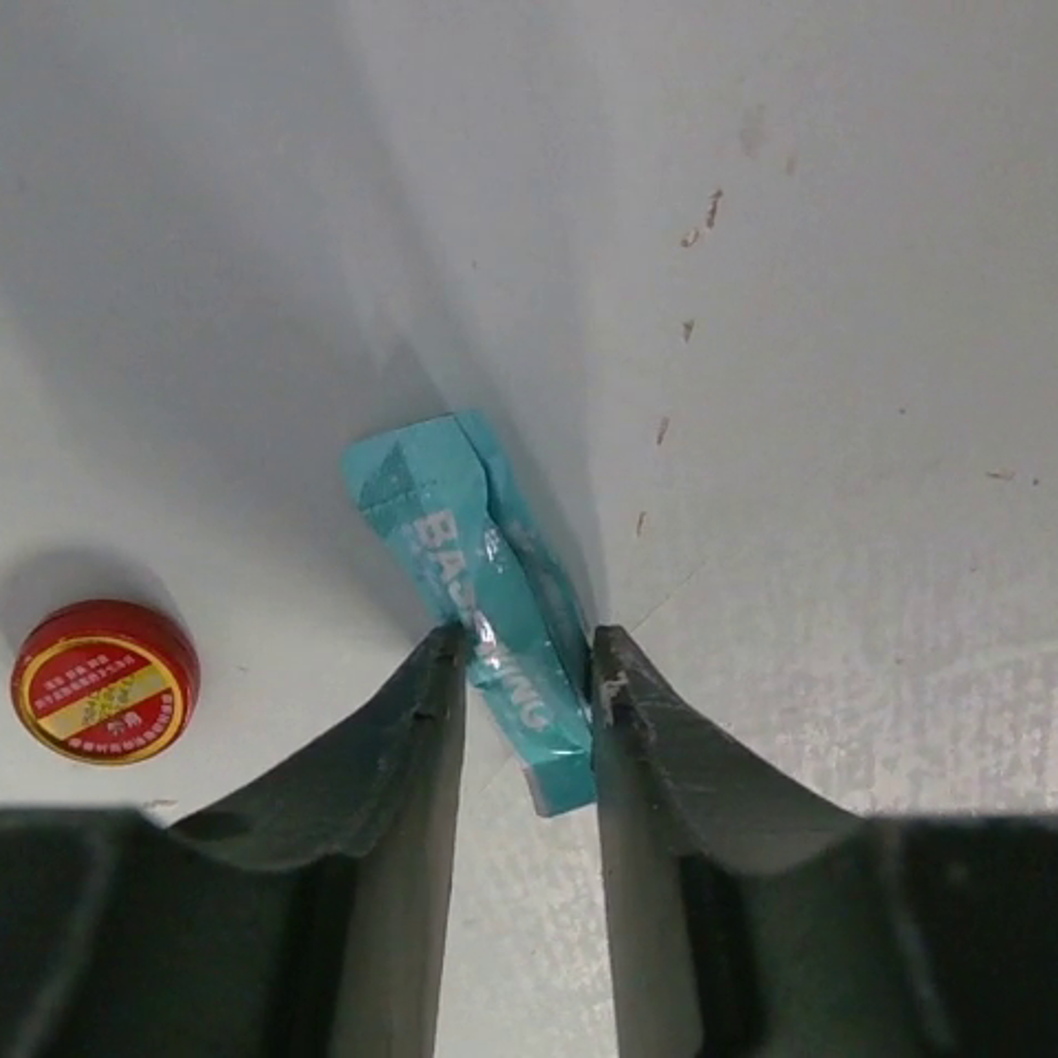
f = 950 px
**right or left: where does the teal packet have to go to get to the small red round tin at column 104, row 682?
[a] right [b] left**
b

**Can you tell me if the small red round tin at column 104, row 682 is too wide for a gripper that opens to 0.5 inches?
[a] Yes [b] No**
a

